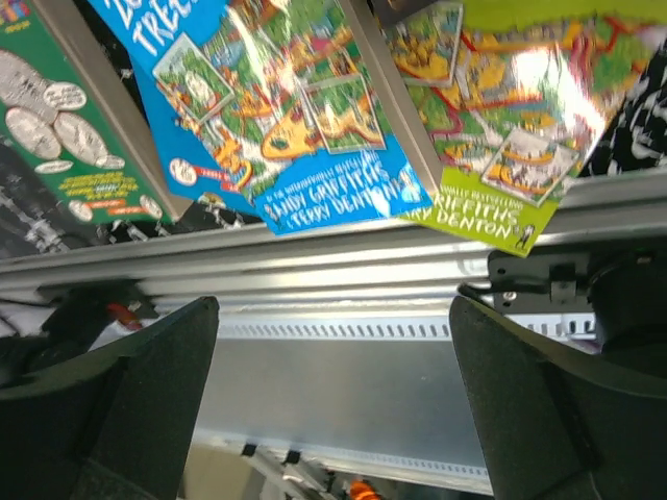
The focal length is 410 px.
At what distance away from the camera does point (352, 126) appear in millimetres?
213

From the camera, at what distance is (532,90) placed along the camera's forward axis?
20.5cm

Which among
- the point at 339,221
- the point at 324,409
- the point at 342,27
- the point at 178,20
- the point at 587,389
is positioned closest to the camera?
the point at 587,389

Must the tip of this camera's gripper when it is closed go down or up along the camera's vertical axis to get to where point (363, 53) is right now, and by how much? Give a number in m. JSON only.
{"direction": "up", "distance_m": 0.112}

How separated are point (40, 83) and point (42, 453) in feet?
1.04

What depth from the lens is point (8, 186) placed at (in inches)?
16.86

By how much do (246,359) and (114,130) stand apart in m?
0.36

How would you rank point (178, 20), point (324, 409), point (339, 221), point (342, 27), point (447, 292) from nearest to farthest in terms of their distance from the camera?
point (342, 27) → point (178, 20) → point (339, 221) → point (447, 292) → point (324, 409)

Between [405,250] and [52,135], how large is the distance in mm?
298

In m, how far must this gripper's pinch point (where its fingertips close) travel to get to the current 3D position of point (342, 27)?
0.13

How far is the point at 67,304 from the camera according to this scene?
51.4 cm

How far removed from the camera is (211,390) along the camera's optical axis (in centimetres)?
68.1

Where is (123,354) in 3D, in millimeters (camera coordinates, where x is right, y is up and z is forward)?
(-49, -23, 92)

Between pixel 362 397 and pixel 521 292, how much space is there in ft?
0.98

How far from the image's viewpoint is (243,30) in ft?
0.65

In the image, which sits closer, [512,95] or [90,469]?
[90,469]

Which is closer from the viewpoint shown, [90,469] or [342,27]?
[90,469]

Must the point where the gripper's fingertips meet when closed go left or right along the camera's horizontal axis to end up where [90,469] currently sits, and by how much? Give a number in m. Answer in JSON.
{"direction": "left", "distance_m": 0.043}

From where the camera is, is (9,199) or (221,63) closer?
(221,63)

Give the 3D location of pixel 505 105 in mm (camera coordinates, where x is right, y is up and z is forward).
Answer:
(89, 78, 214)

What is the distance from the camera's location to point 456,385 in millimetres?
464

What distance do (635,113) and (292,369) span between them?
45.8 centimetres

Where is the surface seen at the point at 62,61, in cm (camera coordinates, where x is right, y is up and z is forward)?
(-18.2, 12.7, 26.6)

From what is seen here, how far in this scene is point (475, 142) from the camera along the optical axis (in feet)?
0.76

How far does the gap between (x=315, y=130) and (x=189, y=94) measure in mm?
80

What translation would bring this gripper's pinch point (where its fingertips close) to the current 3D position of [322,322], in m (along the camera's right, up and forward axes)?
(-0.015, -0.055, 0.297)

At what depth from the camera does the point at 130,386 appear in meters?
0.09
